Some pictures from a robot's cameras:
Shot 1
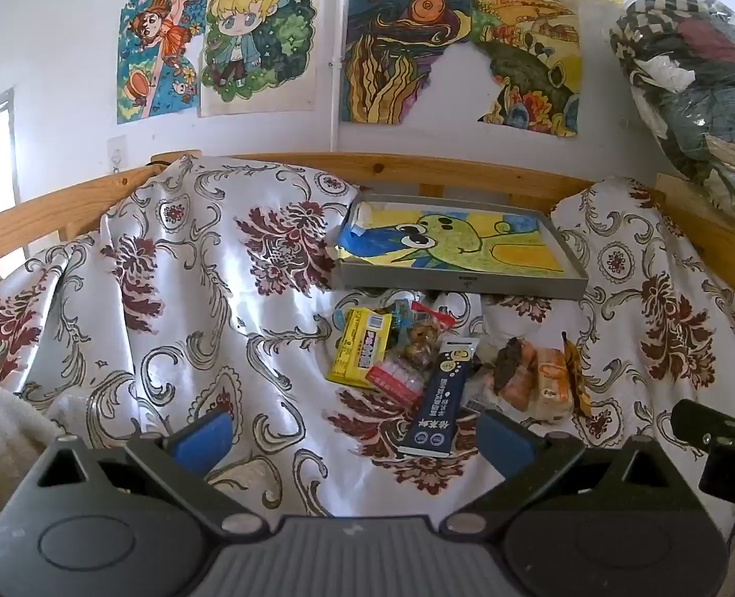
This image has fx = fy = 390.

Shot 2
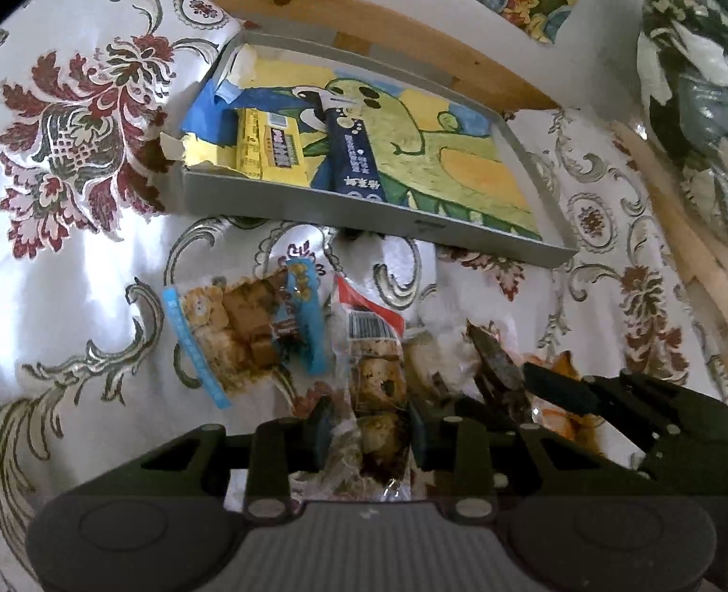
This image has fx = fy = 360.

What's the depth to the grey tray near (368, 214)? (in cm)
Depth: 23.4 centimetres.

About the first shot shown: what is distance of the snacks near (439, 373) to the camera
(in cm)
39.1 centimetres, roughly.

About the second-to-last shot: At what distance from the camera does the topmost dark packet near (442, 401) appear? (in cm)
35.4 centimetres.

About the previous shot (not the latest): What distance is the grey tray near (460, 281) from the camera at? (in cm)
About 49.1 centimetres.

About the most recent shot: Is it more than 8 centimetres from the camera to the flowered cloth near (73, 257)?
Yes.

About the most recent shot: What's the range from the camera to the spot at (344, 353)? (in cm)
That's 15.5 centimetres.

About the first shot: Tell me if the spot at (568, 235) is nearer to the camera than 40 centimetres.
No.

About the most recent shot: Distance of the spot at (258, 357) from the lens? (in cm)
Roughly 18.6 centimetres.

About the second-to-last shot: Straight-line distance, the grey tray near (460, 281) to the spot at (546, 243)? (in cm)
Looks like 25.1 centimetres.

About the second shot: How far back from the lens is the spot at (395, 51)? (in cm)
Maybe 39.3 centimetres.

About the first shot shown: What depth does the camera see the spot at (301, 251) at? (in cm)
52.5 centimetres, roughly.

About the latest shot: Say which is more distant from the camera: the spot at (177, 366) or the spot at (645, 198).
The spot at (645, 198), it's more distant.

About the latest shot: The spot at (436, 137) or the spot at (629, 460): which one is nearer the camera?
The spot at (629, 460) is closer.

